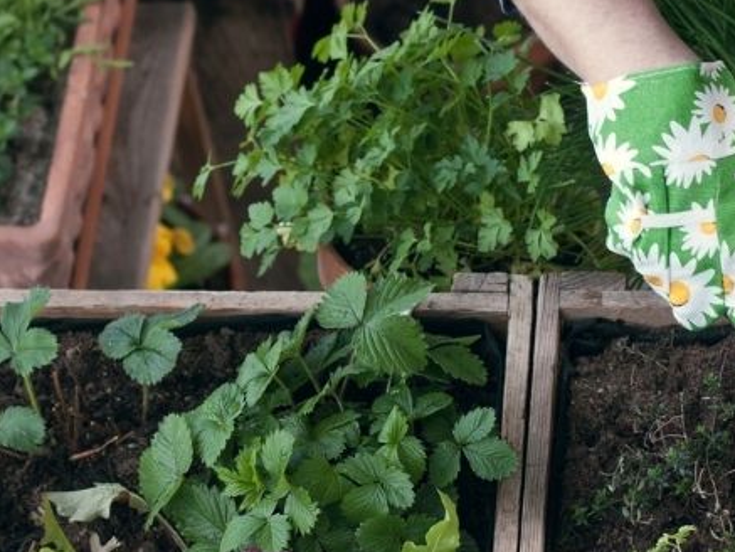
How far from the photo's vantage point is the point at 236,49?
256 centimetres

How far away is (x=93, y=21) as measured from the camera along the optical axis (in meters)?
2.09

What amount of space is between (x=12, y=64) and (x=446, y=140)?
670mm

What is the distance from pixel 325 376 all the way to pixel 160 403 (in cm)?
15

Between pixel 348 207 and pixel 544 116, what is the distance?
187mm

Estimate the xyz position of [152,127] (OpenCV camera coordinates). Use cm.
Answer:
(-28, -20, 232)

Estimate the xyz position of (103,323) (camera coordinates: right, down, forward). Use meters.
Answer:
(-0.23, 0.04, 1.55)

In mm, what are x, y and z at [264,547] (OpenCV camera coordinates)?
(-75, 199, 1291)

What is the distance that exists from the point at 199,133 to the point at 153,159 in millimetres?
328

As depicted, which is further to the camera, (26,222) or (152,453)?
(26,222)

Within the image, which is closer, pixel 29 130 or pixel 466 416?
pixel 466 416

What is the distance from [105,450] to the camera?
149cm

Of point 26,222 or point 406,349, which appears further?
point 26,222

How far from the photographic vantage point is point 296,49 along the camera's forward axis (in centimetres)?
283

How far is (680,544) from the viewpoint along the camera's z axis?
129 centimetres

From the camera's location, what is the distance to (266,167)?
61.8 inches

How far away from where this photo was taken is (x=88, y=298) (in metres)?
1.54

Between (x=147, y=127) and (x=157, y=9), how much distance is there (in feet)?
0.66

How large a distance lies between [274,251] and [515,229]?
22 centimetres

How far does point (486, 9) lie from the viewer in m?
2.73

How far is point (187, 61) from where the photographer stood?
2.39 metres
